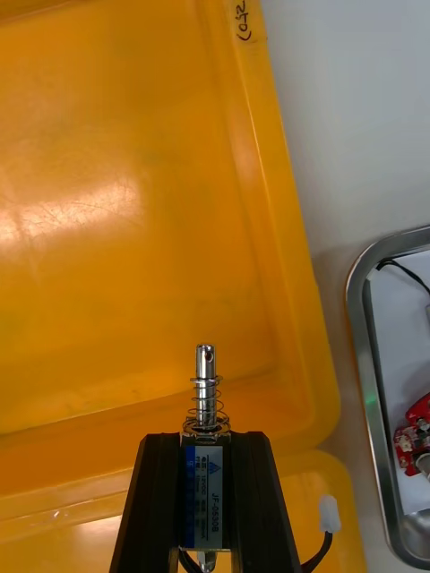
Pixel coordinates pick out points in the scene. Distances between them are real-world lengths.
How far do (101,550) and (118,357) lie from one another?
16.9 cm

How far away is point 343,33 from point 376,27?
0.022m

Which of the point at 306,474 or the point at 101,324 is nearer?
the point at 306,474

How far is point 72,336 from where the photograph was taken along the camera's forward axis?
253mm

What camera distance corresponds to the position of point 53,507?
0.667ft

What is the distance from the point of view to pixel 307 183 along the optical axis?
0.240 meters

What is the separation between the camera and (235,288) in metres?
0.250

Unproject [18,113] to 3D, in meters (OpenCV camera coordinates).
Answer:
(-0.122, -0.107, 0.226)

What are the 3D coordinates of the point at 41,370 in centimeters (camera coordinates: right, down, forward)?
(-12.1, 6.8, 25.8)

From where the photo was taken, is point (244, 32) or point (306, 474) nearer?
point (244, 32)

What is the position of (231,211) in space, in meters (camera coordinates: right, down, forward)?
(0.017, -0.045, 0.240)

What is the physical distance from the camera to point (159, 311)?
251 mm

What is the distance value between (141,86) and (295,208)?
133mm

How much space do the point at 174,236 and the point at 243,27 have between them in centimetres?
12.6

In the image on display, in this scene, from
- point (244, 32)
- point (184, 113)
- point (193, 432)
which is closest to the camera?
point (193, 432)

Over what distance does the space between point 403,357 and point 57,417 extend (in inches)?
10.39

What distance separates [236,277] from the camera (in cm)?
24.8

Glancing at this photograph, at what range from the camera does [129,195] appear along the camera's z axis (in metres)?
0.237

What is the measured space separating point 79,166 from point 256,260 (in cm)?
13.5

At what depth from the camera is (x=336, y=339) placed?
25.9 cm

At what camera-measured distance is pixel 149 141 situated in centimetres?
23.1

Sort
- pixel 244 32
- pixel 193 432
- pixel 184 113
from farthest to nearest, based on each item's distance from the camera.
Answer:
pixel 184 113, pixel 244 32, pixel 193 432

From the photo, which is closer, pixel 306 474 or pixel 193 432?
pixel 193 432
